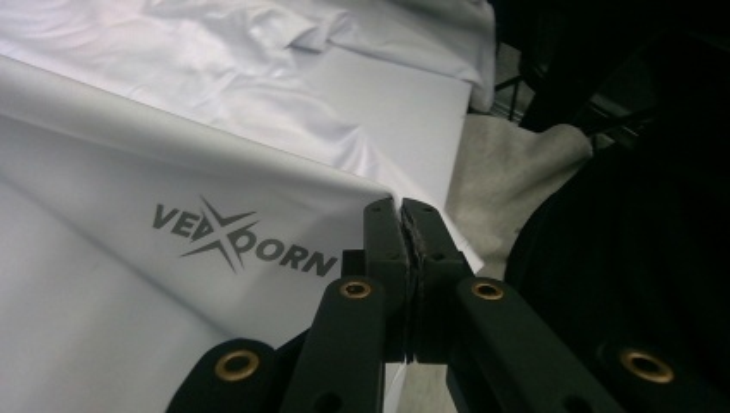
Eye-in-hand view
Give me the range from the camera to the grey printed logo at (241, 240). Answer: 13.7cm.
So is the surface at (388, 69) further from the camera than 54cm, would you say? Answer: No.
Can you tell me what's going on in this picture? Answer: A dark gripper with brass-coloured rings at its joints is pinching the edge of a white cloth that has a grey logo printed on it.
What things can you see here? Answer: Gripper jaws, white cloth, printed logo, pale flat surface, greyish floor
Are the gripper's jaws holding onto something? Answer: Yes, some fabric.
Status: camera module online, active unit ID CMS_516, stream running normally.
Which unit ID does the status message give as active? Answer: The active unit ID is CMS_516.
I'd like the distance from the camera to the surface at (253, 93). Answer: 19.9cm.
